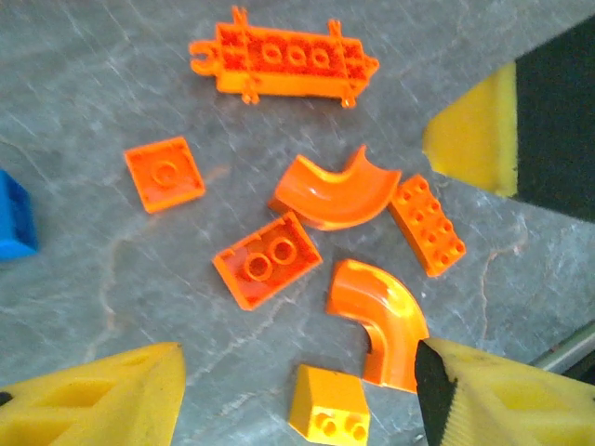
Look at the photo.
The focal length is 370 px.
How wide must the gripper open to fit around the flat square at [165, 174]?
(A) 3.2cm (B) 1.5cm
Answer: (A)
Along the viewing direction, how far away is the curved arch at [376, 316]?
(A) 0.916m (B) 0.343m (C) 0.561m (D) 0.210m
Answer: (D)
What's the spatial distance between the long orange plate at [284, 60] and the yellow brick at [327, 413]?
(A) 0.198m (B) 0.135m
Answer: (A)
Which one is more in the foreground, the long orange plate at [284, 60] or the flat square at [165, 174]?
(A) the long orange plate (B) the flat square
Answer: (B)
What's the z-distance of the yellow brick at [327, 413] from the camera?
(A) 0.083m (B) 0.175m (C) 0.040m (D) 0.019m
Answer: (B)
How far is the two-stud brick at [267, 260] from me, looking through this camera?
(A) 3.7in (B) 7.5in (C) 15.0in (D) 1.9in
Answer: (B)
